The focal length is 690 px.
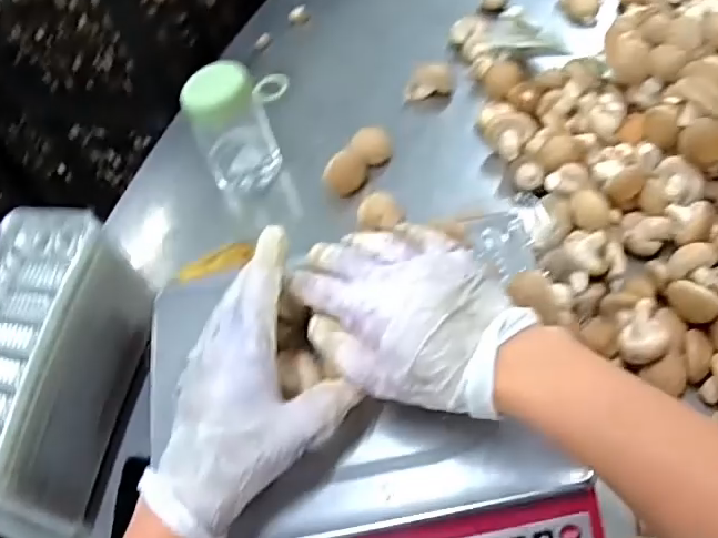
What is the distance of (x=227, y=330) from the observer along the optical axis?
40.9 cm

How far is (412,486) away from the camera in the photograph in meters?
0.414

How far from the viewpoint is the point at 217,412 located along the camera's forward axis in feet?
1.259

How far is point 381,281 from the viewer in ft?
1.299

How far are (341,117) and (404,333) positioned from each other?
1.456 ft

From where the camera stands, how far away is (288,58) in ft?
2.786

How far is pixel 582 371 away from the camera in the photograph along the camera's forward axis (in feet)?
1.096

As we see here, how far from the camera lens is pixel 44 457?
1.617 ft

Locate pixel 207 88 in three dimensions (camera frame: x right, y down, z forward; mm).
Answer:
(-143, -170, 612)

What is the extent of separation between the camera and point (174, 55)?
0.900 metres

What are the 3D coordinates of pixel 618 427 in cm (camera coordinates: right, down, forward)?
(12.9, 7.8, 31.7)

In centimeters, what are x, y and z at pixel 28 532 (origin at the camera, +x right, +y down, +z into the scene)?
(-31.4, 22.2, 54.1)

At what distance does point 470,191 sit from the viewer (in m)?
0.660
